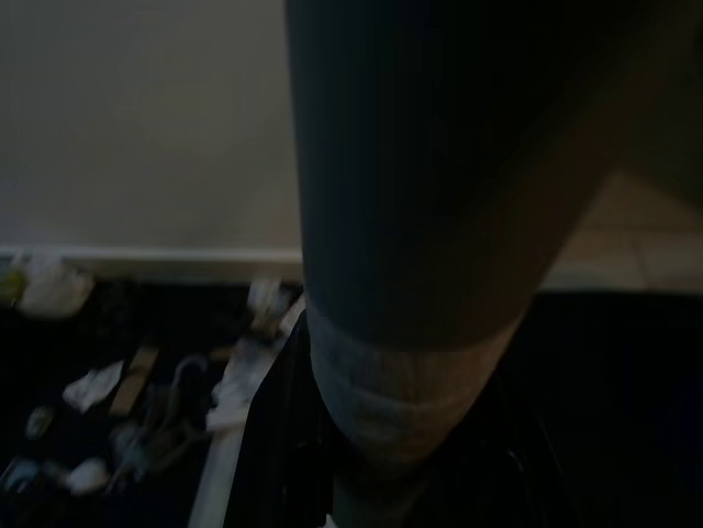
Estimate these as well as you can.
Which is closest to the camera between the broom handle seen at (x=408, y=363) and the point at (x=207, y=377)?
The broom handle seen at (x=408, y=363) is closest.
